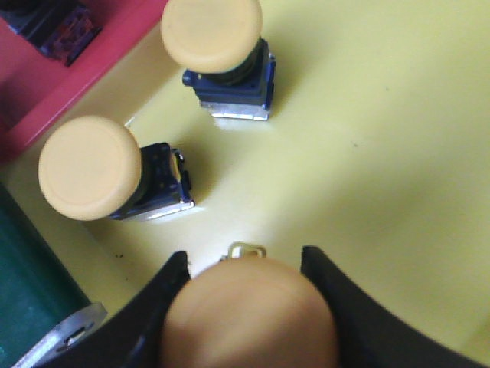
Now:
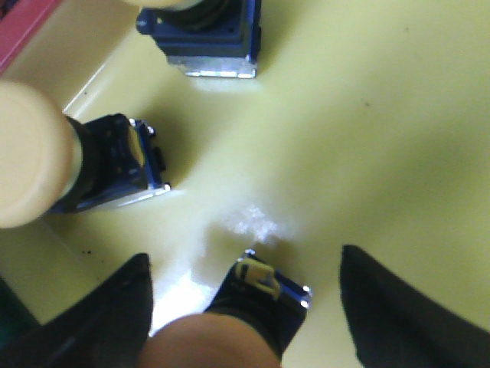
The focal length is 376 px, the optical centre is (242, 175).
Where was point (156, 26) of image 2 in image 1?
[197, 81]
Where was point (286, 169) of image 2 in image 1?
[289, 193]
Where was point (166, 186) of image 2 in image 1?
[191, 203]
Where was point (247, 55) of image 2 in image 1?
[263, 104]
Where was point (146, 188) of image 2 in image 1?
[179, 201]
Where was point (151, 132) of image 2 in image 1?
[181, 158]
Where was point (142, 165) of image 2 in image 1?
[179, 183]
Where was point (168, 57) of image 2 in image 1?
[201, 102]
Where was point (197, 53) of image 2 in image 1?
[225, 100]
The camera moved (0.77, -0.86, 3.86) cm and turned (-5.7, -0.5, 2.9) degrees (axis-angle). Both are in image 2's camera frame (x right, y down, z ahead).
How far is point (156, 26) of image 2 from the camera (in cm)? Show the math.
In image 1: (197, 81)
Lens distortion: small
Corrected for the turn = (197, 81) rotated by (5.7, 0.5, -2.9) degrees = (193, 43)
Parallax in x = 193 - 156 = 37 px
Pixels from centre = 193 - 242 = -49 px
Depth = (focal length * move right - pixels from centre * move ahead) / parallax = (376 * 0.77 - (-49) * 3.86) / 37 = (289.52 - (-189.14)) / 37 = 478.66 / 37 = 12.9 cm
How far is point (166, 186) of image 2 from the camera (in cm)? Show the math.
In image 1: (191, 203)
Lens distortion: small
Corrected for the turn = (191, 203) rotated by (5.7, 0.5, -2.9) degrees = (195, 168)
Parallax in x = 195 - 166 = 29 px
Pixels from centre = 195 - 242 = -47 px
Depth = (focal length * move right - pixels from centre * move ahead) / parallax = (376 * 0.77 - (-47) * 3.86) / 29 = (289.52 - (-181.42)) / 29 = 470.94 / 29 = 16.2 cm
